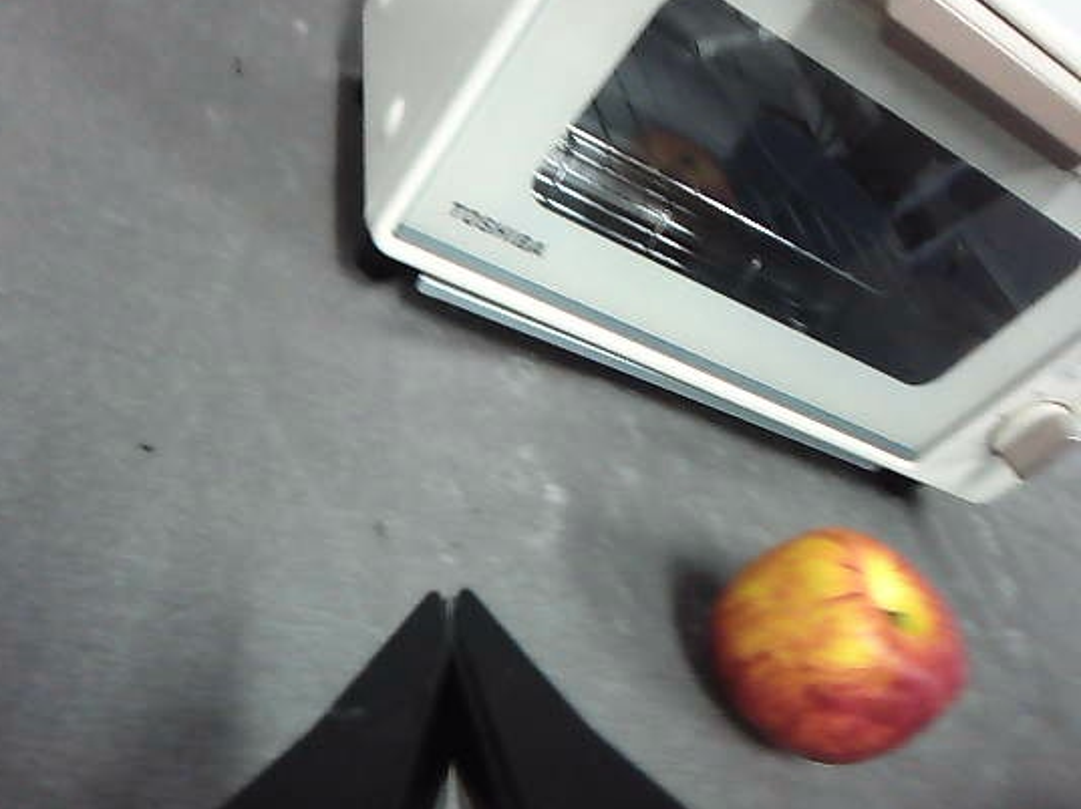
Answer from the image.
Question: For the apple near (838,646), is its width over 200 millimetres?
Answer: No

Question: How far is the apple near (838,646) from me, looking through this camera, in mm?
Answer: Estimated at 283 millimetres.

